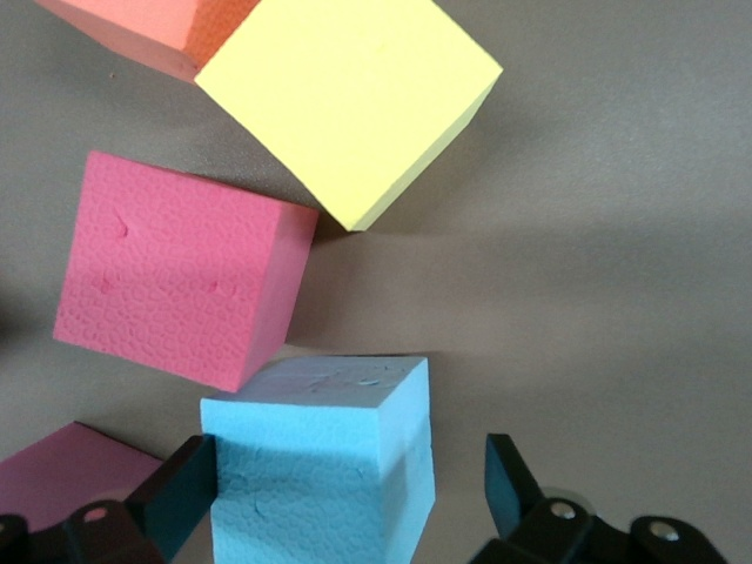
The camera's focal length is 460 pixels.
### If columns are counted from the image's right edge, is the light blue block at pixel (324, 461)'s column number minus the orange block at pixel (173, 35)'s positive or negative?
negative

### Suppose the orange block at pixel (173, 35) is rotated so it points at the light blue block at pixel (324, 461). Does it then point right or left in the camera's view?
right

### Of the yellow block at pixel (356, 88) or the deep pink block at pixel (186, 264), which one would someone be wrong to call the one on the left in this photo?
the yellow block

### If I drag the yellow block at pixel (356, 88) straight toward the deep pink block at pixel (186, 264), which way does it move in the image, left or right?
left

### Rotate this image 180 degrees: would the yellow block at pixel (356, 88) then appear lower than the deep pink block at pixel (186, 264)?
yes

### If objects were handed over in order from the top of the image to the bottom, which of the yellow block at pixel (356, 88) or the light blue block at pixel (324, 461) would be handed over first?
the yellow block

